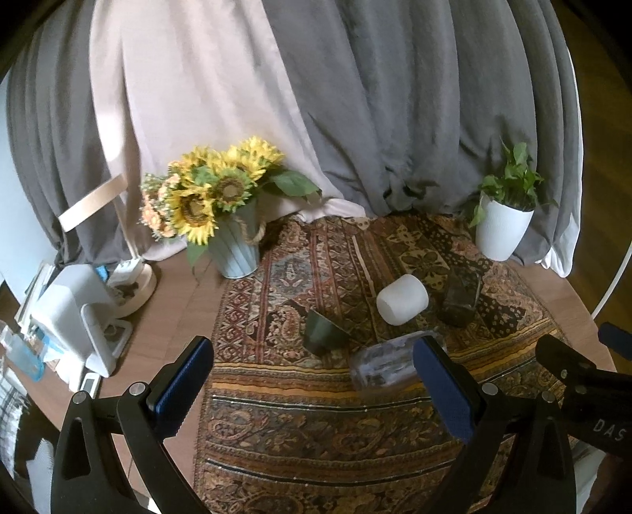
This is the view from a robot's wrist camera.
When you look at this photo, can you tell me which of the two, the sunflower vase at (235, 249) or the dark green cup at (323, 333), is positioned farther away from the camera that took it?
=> sunflower vase
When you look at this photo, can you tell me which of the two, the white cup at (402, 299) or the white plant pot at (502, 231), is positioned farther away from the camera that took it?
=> white plant pot
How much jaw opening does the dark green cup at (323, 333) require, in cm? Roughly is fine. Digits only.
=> 6
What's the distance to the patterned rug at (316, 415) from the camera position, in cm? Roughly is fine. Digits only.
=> 28
